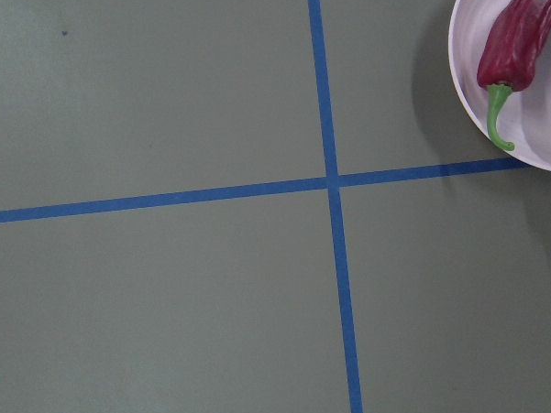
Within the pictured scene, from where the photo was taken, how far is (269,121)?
1.197ft

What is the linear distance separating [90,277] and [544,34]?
41.6cm

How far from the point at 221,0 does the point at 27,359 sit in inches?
14.08

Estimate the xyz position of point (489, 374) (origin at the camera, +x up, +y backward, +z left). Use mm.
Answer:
(-142, -357, -179)

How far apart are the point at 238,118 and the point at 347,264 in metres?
0.155

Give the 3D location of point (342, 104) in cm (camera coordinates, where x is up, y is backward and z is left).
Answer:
(8.6, -36.3, -5.7)

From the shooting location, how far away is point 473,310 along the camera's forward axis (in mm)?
358

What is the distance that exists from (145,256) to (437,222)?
9.91 inches

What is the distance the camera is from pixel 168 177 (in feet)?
1.208

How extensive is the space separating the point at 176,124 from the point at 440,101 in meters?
0.225

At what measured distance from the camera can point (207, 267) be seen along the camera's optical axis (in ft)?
1.203

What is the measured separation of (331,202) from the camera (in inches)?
14.28

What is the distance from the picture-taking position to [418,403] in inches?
14.14

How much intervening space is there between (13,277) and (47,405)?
0.117m

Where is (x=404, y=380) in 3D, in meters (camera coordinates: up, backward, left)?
(-0.147, -0.360, -0.109)

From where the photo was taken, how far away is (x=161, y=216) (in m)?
0.368

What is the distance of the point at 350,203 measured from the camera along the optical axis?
1.188ft

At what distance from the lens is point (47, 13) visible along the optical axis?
37.3cm
